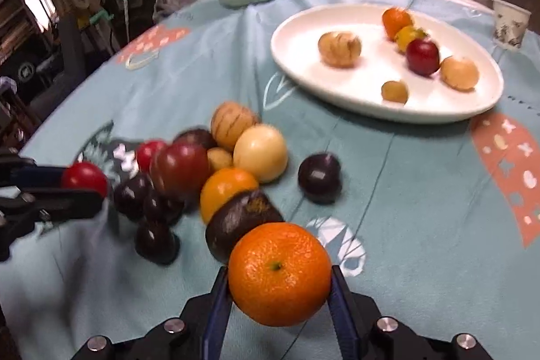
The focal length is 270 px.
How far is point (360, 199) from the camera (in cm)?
17.7
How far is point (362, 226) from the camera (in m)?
0.17
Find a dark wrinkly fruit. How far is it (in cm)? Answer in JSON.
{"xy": [156, 244], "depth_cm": 16.1}
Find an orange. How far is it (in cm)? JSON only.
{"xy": [279, 264], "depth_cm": 10.1}
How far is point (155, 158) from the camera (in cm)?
16.1
